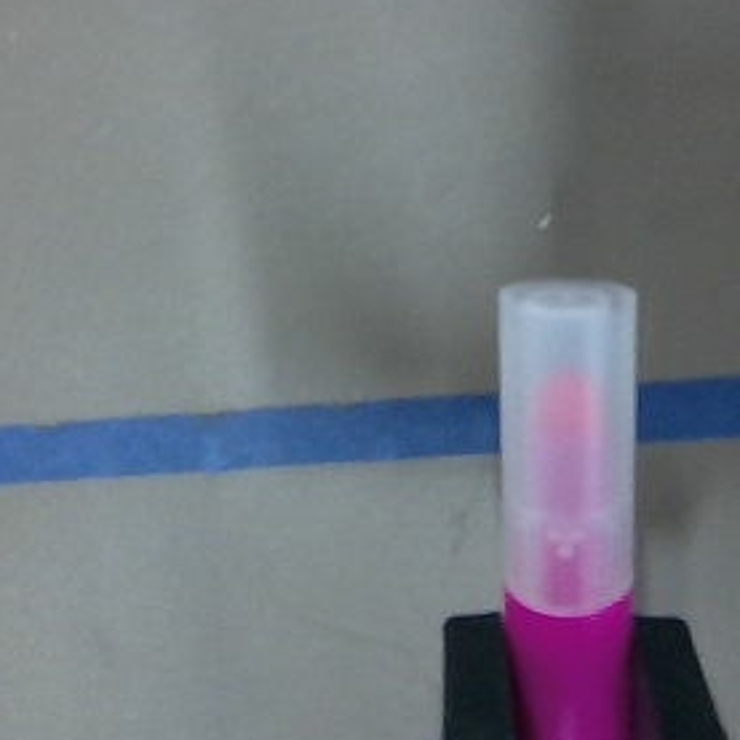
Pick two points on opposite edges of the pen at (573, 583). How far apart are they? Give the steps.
Real size ≈ 1.5 cm
Opposite edges: (506, 583), (631, 583)
Apparent size = 631 - 506 = 125 px
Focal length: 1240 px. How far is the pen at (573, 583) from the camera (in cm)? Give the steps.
Depth = focal length · real size / apparent size = 1240 · 1.5 / 125 = 14.9 cm
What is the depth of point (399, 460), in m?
0.20
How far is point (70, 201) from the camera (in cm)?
19.7
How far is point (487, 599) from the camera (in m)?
0.20
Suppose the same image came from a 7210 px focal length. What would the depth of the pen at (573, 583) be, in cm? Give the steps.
Depth = focal length · real size / apparent size = 7210 · 1.5 / 125 = 86.5 cm
